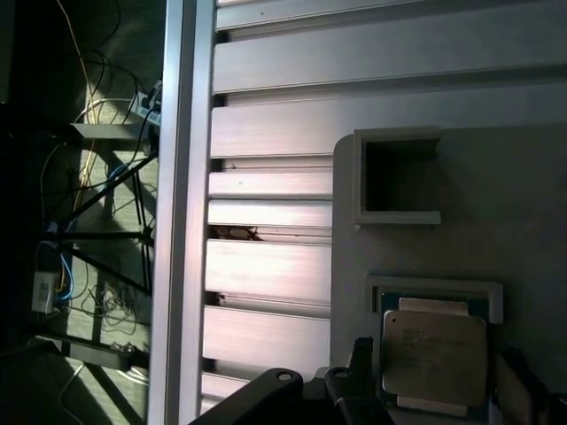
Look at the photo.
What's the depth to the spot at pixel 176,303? 22.6 cm
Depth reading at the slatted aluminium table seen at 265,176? 21.2 cm
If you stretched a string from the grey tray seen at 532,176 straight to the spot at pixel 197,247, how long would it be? 19.1 cm
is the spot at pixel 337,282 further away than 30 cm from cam no
